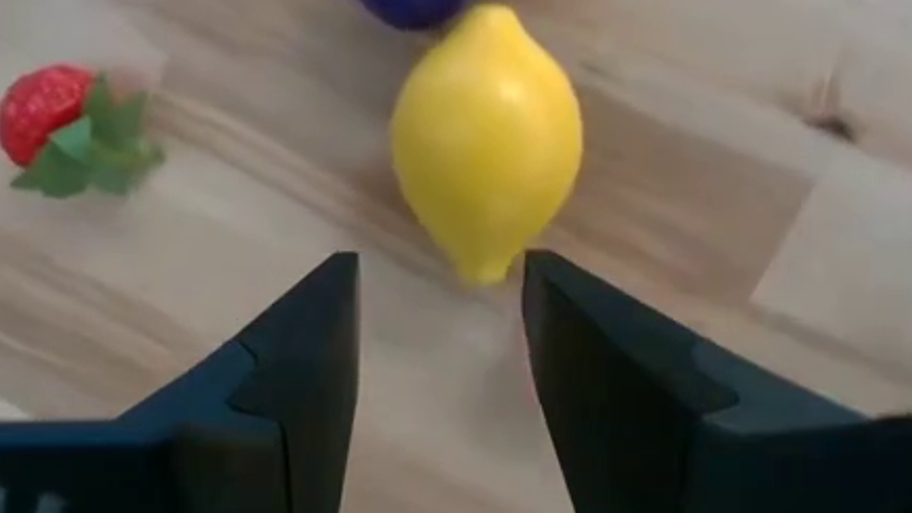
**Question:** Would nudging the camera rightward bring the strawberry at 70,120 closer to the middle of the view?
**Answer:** No

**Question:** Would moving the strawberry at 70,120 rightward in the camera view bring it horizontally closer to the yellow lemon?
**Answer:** Yes

